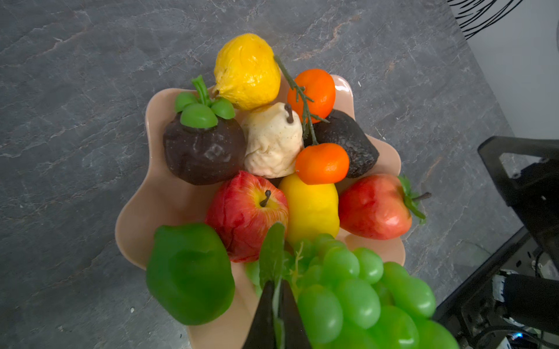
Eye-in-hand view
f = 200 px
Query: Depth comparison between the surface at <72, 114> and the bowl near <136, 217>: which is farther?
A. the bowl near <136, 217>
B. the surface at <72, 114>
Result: B. the surface at <72, 114>
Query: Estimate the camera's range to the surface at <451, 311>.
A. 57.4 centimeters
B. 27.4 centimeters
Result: B. 27.4 centimeters
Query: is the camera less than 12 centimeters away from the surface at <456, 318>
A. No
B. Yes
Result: A. No
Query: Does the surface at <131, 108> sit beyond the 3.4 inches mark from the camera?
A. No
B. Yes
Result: B. Yes
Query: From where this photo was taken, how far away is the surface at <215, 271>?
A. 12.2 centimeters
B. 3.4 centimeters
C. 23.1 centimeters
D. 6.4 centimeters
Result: A. 12.2 centimeters
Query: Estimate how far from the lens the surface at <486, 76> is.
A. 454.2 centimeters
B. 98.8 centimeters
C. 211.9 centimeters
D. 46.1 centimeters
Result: D. 46.1 centimeters
